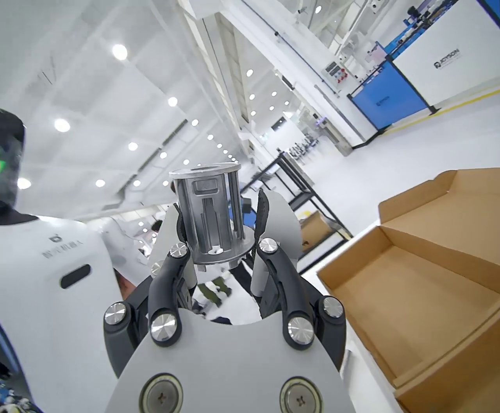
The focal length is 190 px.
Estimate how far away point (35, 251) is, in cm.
30.4
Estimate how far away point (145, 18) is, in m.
2.47
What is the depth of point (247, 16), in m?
2.78
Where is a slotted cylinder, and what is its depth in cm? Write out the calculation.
Position in the image: (209, 211)
Edge pixels: (183, 219), (242, 209)
Size in pixels = √((242 - 183)² + (219 - 209)²) = 60 px
True size ≈ 3.5 cm
Distance from the camera = focal length · true size / size in pixels = 190 · 3.5 / 60 = 11.1 cm
